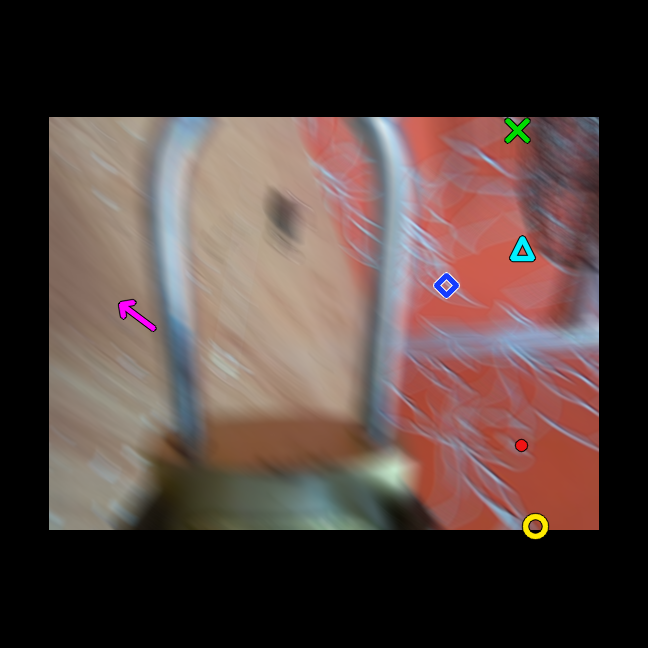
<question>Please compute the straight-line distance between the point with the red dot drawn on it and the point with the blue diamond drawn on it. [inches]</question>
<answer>12.3 inches</answer>
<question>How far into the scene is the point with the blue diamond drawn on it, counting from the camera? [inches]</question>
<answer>30.2 inches</answer>
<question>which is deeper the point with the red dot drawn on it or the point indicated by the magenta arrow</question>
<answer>the point with the red dot drawn on it</answer>
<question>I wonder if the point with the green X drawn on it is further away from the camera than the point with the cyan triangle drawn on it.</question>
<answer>no</answer>
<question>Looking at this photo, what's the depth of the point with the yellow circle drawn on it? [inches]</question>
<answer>27.0 inches</answer>
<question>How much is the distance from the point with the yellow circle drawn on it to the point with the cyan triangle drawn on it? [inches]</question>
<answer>17.4 inches</answer>
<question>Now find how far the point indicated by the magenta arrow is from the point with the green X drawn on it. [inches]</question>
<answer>21.6 inches</answer>
